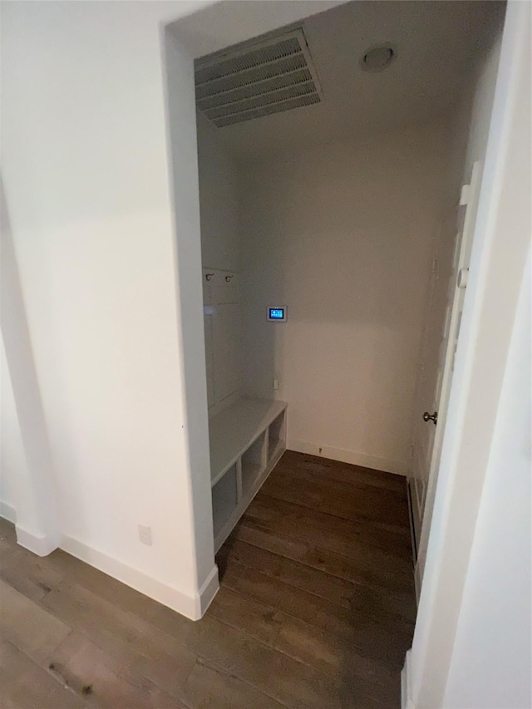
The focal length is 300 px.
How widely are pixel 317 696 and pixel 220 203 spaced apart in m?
2.88

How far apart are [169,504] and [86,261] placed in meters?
1.13

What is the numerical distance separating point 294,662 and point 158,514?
859 mm

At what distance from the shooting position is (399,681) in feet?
4.10

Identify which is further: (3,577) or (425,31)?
(3,577)

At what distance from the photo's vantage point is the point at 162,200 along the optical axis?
1.05 metres

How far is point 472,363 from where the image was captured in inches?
30.2

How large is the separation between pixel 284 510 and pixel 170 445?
49.7 inches

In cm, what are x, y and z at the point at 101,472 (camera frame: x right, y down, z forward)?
(-84, 61, 156)

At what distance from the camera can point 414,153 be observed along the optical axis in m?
2.07

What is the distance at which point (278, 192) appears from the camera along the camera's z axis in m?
2.52

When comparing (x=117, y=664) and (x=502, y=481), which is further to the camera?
(x=117, y=664)

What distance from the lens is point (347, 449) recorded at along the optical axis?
272 cm

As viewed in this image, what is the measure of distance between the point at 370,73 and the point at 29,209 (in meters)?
1.76

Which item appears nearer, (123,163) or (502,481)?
(502,481)

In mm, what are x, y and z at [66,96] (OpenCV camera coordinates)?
(-740, -958, 1129)

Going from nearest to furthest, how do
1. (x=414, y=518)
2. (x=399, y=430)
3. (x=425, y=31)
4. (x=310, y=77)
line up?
1. (x=425, y=31)
2. (x=310, y=77)
3. (x=414, y=518)
4. (x=399, y=430)

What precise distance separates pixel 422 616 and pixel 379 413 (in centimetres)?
160

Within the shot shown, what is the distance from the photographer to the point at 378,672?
50.2 inches

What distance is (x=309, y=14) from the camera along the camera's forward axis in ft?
2.89

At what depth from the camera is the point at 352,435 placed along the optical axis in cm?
268

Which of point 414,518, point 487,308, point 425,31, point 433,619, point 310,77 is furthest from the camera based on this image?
point 414,518

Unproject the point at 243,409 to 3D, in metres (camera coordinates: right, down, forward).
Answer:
(-0.20, 0.49, 2.71)
